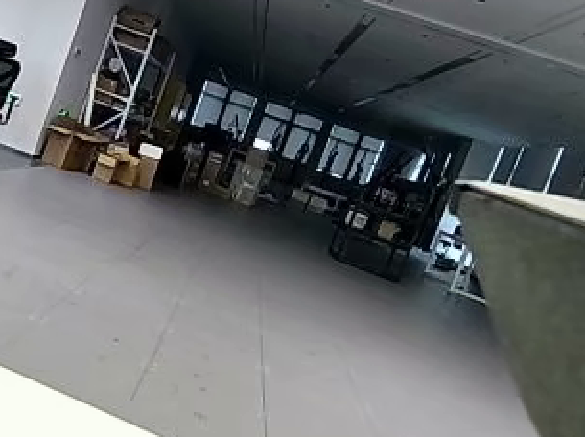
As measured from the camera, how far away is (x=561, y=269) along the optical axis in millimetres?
77

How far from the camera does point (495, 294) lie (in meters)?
0.093

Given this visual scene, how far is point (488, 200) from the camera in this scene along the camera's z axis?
93 millimetres

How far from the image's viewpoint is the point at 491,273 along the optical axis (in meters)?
0.093

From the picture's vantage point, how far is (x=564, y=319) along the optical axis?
0.078 metres

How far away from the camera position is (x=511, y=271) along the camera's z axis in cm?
8.8

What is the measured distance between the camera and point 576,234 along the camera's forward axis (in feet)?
0.243
